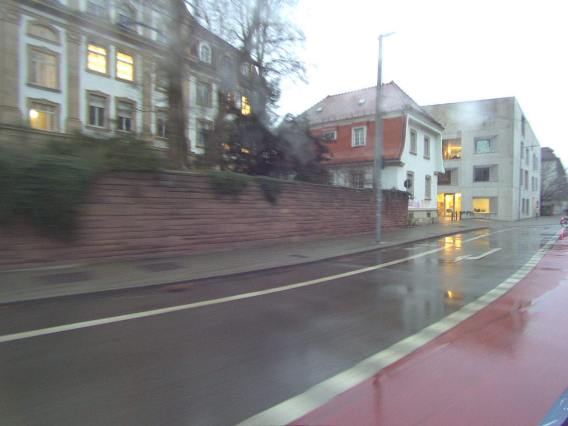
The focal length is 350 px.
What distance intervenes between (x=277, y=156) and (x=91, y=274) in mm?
10221

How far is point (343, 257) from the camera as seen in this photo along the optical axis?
11.3 metres

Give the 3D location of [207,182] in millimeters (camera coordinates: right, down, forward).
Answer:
(-2377, -917, 11080)

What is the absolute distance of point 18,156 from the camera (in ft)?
26.2

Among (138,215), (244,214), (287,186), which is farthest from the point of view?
(287,186)

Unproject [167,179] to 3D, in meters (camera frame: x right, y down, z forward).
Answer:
(-3.30, -0.93, 10.19)

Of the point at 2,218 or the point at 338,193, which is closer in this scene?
the point at 2,218

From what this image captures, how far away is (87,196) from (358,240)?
1010 cm

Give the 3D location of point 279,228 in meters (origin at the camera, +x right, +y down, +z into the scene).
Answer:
(-0.16, 0.56, 13.53)

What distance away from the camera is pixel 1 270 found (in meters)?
7.91

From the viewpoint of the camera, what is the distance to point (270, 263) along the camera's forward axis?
31.5 feet

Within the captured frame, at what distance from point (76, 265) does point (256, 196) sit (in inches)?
230

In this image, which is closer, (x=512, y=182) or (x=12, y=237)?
(x=12, y=237)

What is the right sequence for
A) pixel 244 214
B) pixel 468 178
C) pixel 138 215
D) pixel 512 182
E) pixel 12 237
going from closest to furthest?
1. pixel 12 237
2. pixel 138 215
3. pixel 244 214
4. pixel 512 182
5. pixel 468 178

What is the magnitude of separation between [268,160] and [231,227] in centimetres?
653

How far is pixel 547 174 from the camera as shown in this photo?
224ft

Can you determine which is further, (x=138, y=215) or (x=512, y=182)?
(x=512, y=182)

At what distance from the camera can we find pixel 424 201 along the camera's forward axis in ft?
90.6

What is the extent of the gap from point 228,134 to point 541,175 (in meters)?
62.1

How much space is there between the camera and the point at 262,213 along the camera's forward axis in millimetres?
12771

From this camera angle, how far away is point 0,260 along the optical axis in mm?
7987

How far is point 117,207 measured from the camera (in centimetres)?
936

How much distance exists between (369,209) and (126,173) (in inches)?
513
